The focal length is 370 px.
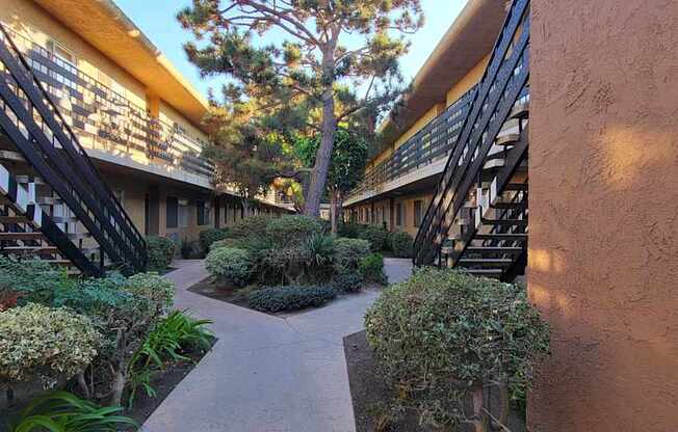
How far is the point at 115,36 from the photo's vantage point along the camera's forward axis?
1020 centimetres

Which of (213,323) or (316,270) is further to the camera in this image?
(316,270)

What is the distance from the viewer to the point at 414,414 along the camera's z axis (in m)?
3.22

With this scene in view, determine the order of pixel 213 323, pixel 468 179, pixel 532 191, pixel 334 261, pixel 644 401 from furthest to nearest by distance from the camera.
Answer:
pixel 334 261, pixel 213 323, pixel 468 179, pixel 532 191, pixel 644 401

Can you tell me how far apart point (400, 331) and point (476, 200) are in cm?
280

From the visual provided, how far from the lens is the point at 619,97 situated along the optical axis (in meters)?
2.27

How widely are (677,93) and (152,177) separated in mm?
12915

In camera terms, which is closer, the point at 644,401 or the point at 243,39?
the point at 644,401

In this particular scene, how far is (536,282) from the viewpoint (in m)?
3.00

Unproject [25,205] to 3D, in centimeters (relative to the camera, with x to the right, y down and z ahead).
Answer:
(-447, -16, 525)

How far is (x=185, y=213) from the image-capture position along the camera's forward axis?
60.3 feet

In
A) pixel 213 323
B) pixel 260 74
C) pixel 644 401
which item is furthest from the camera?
pixel 260 74

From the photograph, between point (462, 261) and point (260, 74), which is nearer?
point (462, 261)

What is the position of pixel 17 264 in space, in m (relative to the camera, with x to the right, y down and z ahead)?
(-3.78, 0.57, 4.32)

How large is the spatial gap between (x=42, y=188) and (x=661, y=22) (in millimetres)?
10603

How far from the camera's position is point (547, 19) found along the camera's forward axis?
2961mm

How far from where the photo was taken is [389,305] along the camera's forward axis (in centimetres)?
280

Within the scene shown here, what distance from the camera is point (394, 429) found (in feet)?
9.77

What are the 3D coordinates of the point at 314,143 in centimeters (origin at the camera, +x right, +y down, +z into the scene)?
(-121, -358, 1820)

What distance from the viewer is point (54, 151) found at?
584cm

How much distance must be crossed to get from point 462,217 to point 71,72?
9134mm

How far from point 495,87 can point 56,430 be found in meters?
5.51

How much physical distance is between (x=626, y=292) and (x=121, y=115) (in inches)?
452
